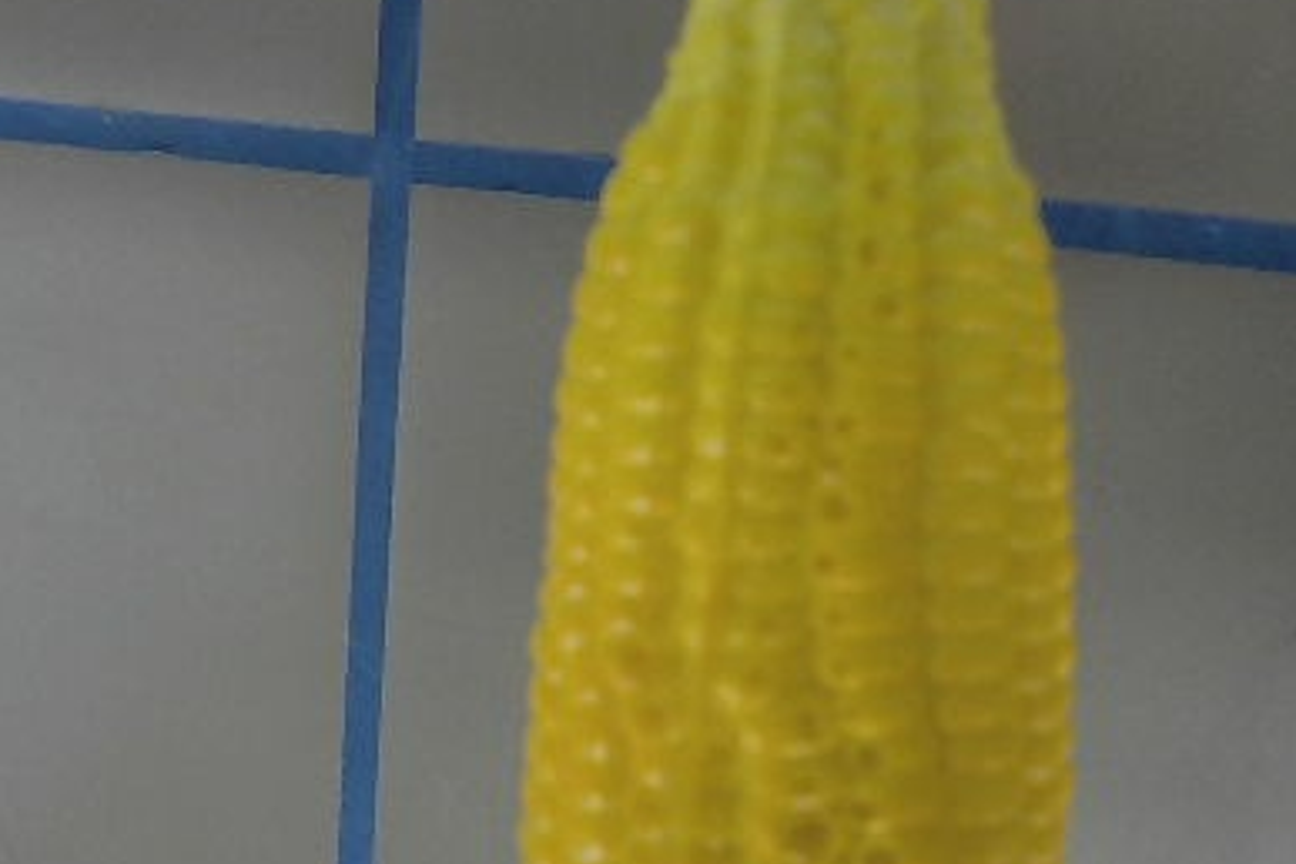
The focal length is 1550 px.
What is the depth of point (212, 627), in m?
0.391
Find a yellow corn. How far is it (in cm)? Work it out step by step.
Location: (795, 765)
Edge pixels: (550, 549), (1069, 549)
Apparent size = 1069 - 550 = 519 px
Physical size ≈ 4.0 cm
Depth = focal length * physical size / apparent size = 1550 * 4.0 / 519 = 11.9 cm
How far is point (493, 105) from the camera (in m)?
0.346
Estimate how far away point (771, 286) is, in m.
0.112
